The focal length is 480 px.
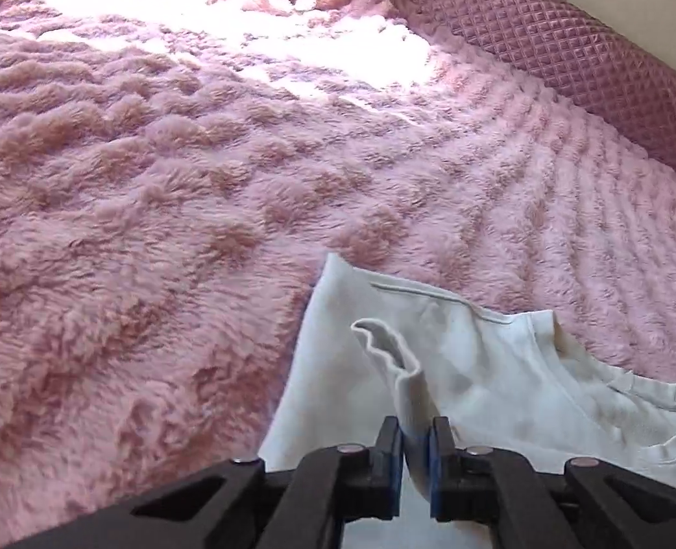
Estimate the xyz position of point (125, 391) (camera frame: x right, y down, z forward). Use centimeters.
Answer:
(-9.4, 4.8, 19.3)

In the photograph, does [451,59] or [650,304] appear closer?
[650,304]

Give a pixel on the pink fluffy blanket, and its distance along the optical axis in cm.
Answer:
(118,179), 32.2 cm

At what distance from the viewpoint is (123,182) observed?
1.060 ft

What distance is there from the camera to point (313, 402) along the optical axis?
228 mm

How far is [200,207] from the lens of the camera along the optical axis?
1.070ft

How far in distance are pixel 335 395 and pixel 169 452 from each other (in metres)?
0.089

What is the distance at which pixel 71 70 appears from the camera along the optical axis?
44.7 cm

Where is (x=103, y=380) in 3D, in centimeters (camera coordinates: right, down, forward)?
(-10.6, 4.4, 19.4)

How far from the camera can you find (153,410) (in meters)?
0.192

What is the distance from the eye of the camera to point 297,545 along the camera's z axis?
6.4 centimetres

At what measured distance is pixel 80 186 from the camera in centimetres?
29.7

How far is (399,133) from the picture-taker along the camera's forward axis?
696mm

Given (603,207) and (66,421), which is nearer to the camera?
(66,421)

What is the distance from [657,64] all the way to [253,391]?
6.227 ft

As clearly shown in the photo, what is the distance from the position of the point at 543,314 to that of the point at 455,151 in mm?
425

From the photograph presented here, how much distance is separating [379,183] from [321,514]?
0.446 metres

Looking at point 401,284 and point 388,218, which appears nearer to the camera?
point 401,284
